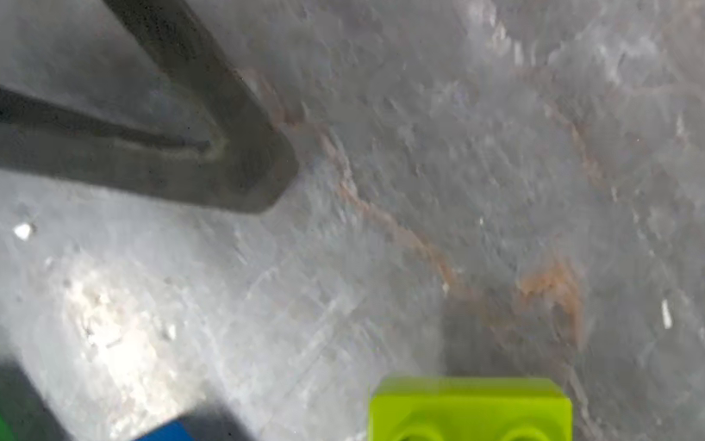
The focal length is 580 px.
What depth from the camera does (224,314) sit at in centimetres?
13.5

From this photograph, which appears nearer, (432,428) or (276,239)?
(432,428)

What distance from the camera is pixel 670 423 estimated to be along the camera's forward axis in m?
0.116

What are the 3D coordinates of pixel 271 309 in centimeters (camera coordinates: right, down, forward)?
(-1.7, 1.9, 13.4)

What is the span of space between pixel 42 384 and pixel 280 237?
0.196 ft

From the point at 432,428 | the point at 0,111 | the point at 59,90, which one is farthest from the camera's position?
the point at 59,90

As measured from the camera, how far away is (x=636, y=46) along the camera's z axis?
126 millimetres

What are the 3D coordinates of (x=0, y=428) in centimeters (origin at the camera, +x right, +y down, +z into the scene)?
(-7.4, 4.3, 13.8)

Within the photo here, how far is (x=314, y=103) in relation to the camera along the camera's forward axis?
137 millimetres

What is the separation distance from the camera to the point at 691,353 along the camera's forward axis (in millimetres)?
117

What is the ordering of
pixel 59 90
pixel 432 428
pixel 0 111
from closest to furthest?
pixel 432 428, pixel 0 111, pixel 59 90

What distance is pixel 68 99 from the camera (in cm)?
14.6

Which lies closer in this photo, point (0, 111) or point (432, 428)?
point (432, 428)

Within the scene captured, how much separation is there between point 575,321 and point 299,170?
6.9 cm

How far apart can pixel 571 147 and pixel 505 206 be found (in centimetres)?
2.0

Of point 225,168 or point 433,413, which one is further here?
point 225,168

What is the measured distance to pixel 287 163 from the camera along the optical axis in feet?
0.401

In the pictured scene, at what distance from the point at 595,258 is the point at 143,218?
3.97 inches

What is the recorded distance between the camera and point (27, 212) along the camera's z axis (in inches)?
5.69

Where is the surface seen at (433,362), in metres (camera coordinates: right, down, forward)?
(0.019, 0.030, 0.127)

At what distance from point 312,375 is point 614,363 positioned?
0.068 m

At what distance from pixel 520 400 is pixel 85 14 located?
12.3 cm

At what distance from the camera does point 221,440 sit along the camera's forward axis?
133 mm
